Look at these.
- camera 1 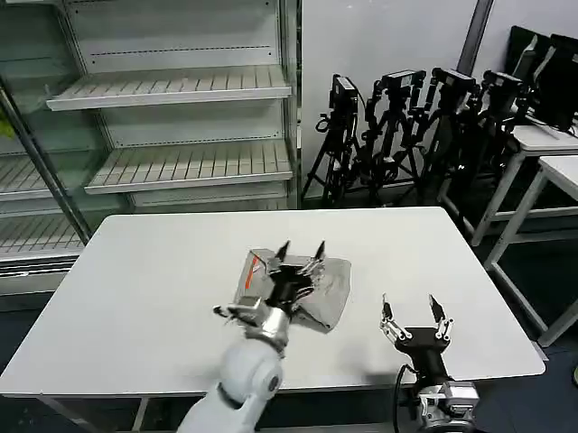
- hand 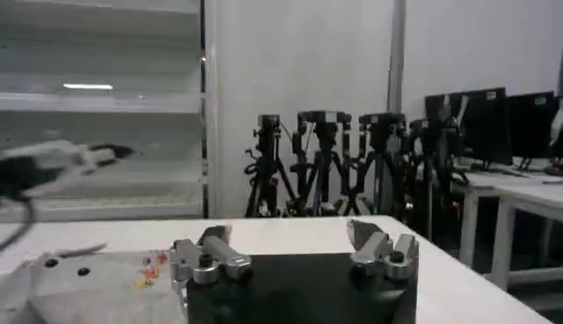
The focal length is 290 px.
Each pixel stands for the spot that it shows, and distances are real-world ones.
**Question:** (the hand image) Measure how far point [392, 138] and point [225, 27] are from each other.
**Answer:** Roughly 3.4 feet.

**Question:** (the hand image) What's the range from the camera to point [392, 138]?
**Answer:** About 4.5 feet from the camera.

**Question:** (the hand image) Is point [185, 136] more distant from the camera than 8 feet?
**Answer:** no

